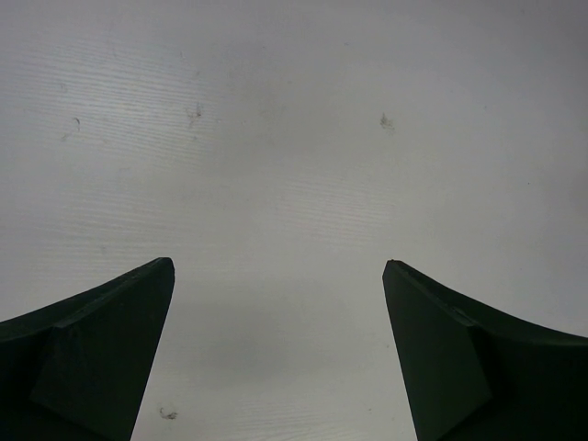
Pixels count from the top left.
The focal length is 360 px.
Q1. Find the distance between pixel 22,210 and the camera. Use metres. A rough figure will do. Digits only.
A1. 0.28

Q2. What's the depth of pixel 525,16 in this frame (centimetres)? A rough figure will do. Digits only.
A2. 43

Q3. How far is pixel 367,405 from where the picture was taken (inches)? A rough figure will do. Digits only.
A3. 16

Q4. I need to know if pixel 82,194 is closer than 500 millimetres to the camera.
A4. yes

